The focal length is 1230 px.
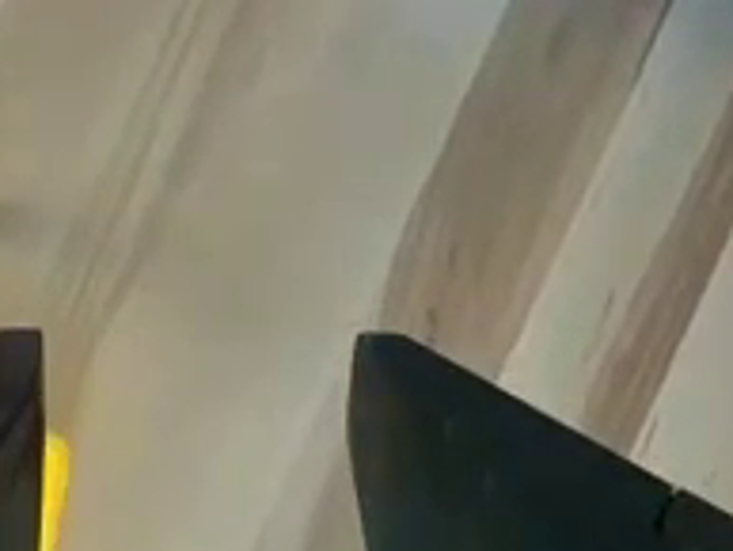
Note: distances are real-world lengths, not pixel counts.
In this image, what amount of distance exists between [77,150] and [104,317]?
5.0 centimetres

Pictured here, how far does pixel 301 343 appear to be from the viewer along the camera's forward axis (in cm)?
37.0

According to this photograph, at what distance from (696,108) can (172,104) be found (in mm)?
157

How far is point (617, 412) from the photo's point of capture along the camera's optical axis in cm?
39.1

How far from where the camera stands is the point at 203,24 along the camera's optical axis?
359 mm

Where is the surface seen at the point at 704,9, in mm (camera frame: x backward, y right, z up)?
(-392, 98, 81)

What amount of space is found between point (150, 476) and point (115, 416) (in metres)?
0.020

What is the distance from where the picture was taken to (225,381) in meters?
0.366

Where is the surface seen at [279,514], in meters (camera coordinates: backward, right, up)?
(-0.371, -0.027, -0.070)

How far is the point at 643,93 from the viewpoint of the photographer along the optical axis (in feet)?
1.275

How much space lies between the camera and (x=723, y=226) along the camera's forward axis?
39.6 centimetres

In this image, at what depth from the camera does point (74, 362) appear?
356mm

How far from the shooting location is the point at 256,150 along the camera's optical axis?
0.364 m

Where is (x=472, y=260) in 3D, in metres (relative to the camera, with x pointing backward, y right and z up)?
(-0.380, 0.029, 0.005)

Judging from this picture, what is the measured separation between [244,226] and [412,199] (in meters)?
0.050

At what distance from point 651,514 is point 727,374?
1.092 feet

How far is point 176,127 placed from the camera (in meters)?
0.359
